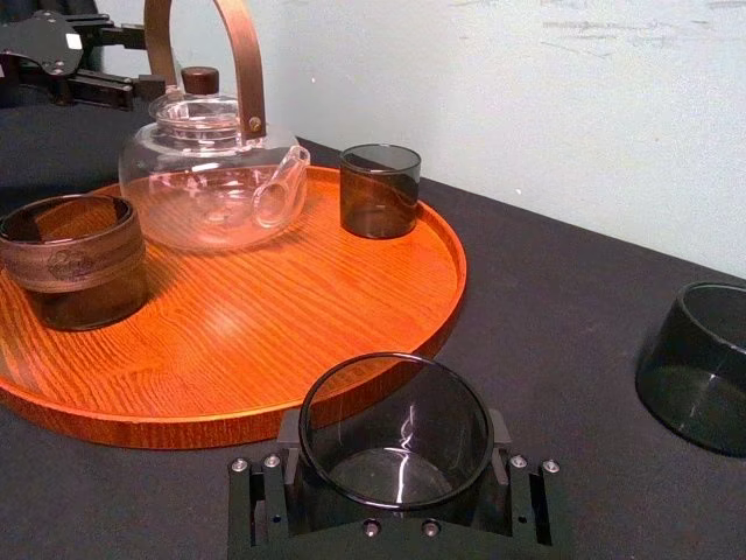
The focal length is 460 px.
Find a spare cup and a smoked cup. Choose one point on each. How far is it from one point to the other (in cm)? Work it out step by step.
Spare cup: pixel (697, 362), depth: about 21.2 cm
Smoked cup: pixel (380, 190), depth: about 35.8 cm
Gap in the image plane: about 18.3 cm
Depth gap = 35.8 - 21.2 = 14.6 cm
Total distance = sqrt(gap in the image plane^2 + depth gap^2) = sqrt(18.3^2 + 14.6^2) = 23.4 cm
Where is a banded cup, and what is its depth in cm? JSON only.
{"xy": [71, 259], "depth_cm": 23.7}
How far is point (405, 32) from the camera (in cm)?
48.2
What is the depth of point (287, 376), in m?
0.247
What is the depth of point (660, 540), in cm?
18.3
